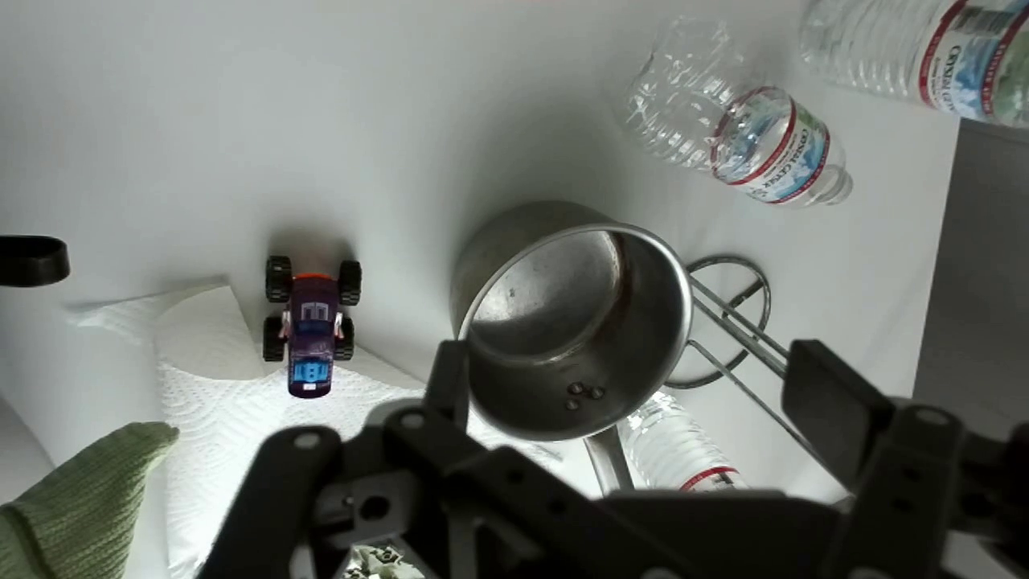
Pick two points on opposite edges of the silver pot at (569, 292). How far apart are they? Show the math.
Real size ≈ 14.8 cm
Opposite edges: (520, 438), (605, 216)
Apparent size = √((605 - 520)² + (438 - 216)²) = 238 px
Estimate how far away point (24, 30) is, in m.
0.272
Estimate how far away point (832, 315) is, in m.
0.540
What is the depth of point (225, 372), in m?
0.329
